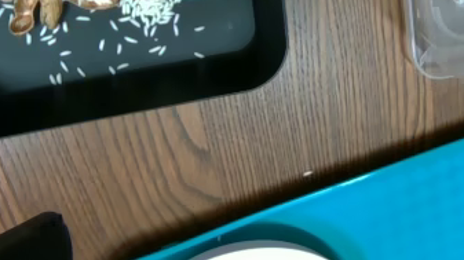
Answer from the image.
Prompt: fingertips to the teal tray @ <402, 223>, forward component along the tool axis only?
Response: Approximately 19.2 cm

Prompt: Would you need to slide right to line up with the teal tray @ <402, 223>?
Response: Yes

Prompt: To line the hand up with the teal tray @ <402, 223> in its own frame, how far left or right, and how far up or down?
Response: Right 9.2 cm / down 18.1 cm

